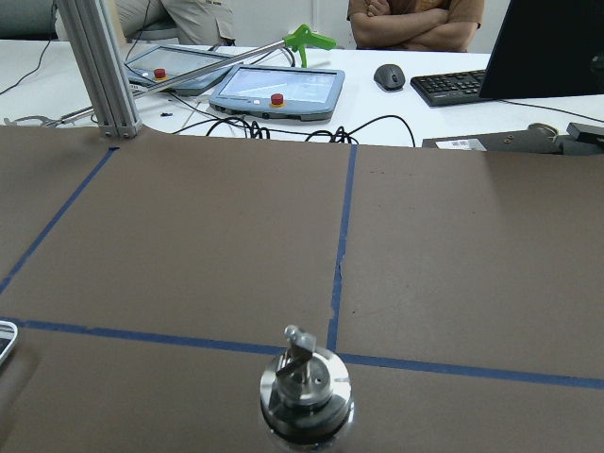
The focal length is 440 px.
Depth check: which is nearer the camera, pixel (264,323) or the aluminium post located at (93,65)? Pixel (264,323) is closest.
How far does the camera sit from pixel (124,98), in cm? Around 69.8 cm.
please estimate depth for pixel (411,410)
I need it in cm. 39.9 cm from the camera.
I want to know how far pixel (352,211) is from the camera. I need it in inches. 23.8 in from the camera.
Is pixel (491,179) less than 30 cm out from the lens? no
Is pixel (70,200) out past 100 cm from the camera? no
